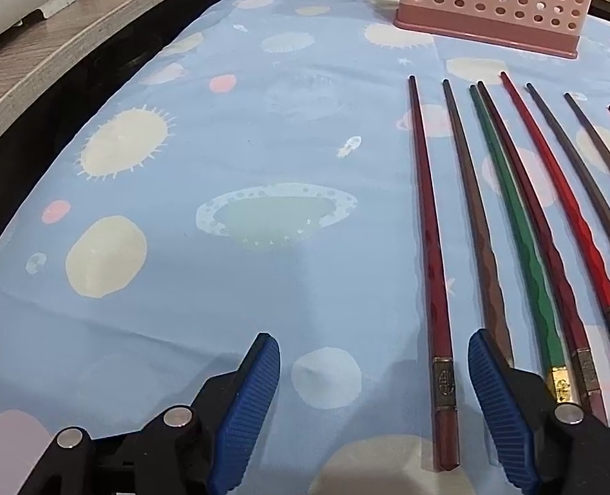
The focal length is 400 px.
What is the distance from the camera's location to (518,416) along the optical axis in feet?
0.232

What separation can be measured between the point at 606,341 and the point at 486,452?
72mm

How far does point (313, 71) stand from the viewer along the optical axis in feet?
0.863

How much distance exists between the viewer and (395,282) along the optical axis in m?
0.156

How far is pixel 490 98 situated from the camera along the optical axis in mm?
229

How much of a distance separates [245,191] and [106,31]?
7.39 inches

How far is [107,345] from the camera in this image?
148 millimetres

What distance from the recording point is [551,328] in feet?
0.431

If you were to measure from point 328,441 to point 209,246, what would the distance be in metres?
0.097

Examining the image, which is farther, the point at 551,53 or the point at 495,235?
the point at 551,53

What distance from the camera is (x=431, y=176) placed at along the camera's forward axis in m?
0.189

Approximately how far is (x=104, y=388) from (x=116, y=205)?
0.326 feet

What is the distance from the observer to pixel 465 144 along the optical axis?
20.2 cm

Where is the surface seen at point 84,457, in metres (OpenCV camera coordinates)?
(-0.047, 0.043, 0.064)

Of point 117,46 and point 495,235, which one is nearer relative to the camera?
point 495,235

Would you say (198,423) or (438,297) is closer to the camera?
(198,423)

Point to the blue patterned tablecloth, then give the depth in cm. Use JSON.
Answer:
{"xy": [241, 125], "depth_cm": 22.8}

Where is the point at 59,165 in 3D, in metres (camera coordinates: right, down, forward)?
(-0.168, -0.052, 0.226)
